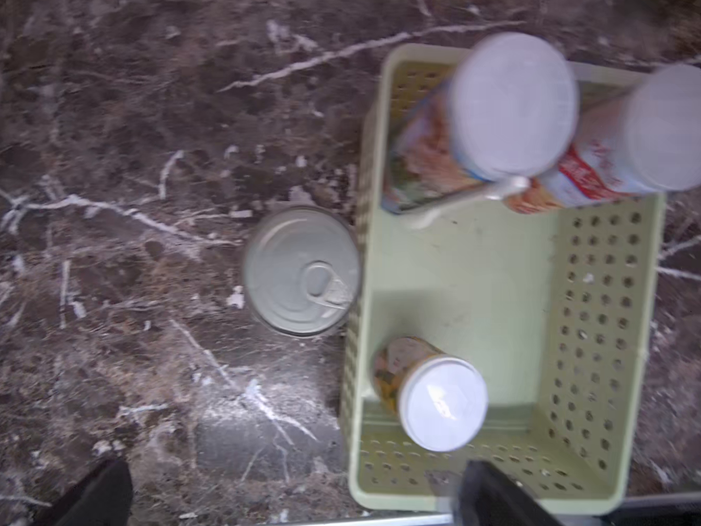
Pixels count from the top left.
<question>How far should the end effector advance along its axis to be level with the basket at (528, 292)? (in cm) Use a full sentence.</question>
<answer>To be level with the basket at (528, 292), the gripper must still advance 22.8 centimeters.</answer>
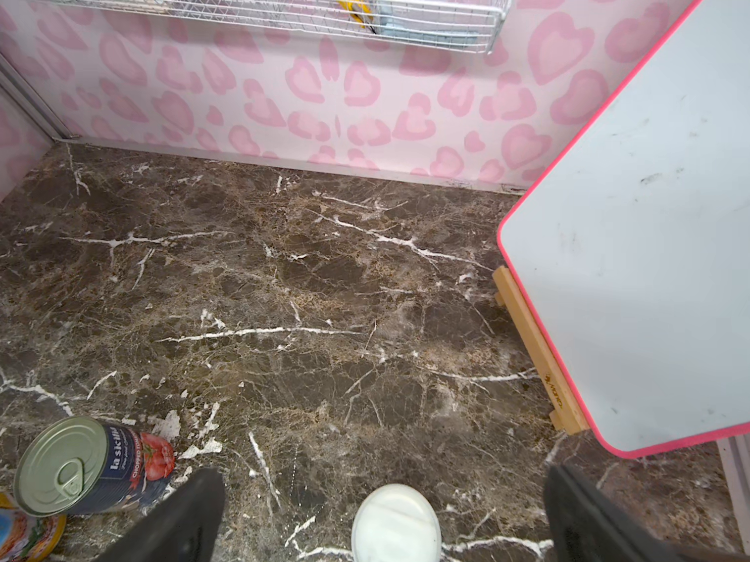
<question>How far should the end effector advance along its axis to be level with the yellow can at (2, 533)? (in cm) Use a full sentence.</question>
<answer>To be level with the yellow can at (2, 533), the gripper must still advance 11.5 centimeters.</answer>
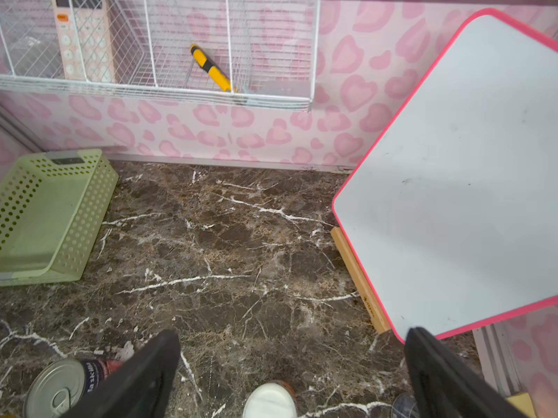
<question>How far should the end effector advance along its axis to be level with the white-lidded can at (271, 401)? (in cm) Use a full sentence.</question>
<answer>To be level with the white-lidded can at (271, 401), the gripper must still advance 9.8 centimeters.</answer>
